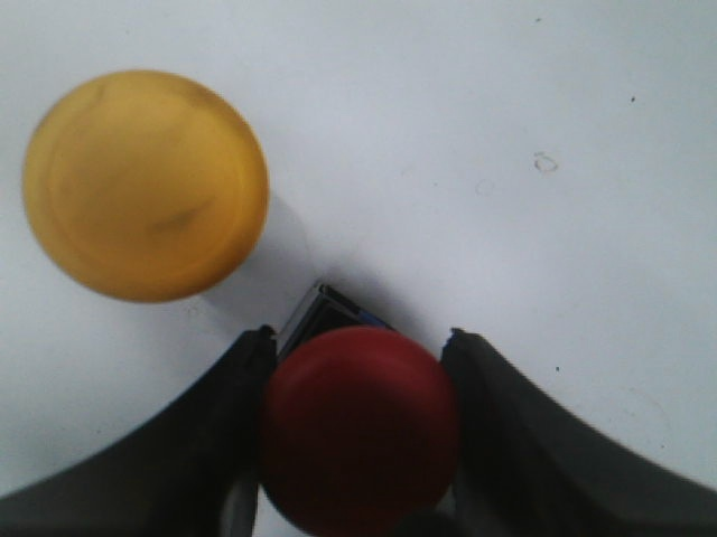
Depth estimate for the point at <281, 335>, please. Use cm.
17 centimetres or so.
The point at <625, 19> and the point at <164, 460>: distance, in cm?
Straight line: 20 centimetres.
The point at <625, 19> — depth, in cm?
19 centimetres, roughly.
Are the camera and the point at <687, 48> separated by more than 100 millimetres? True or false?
True
